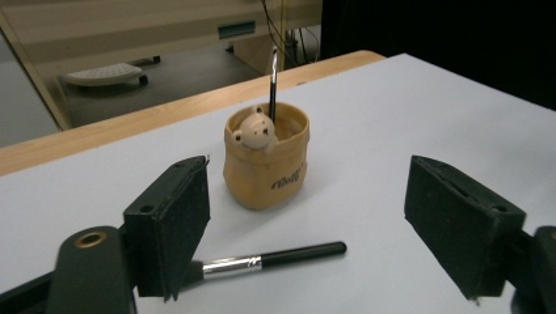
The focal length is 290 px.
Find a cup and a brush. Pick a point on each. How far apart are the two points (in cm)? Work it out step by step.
Cup: at (265, 162), depth ≈ 24.0 cm
Brush: at (269, 259), depth ≈ 22.8 cm
Gap across the image ≈ 7.8 cm
Depth gap = 24.0 − 22.8 = 1.2 cm
Straight-line distance = √(gap across the image² + depth gap²) = √(7.8² + 1.2²) = 7.9 cm
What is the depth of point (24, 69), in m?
1.056
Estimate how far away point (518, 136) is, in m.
0.384
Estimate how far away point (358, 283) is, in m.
0.225
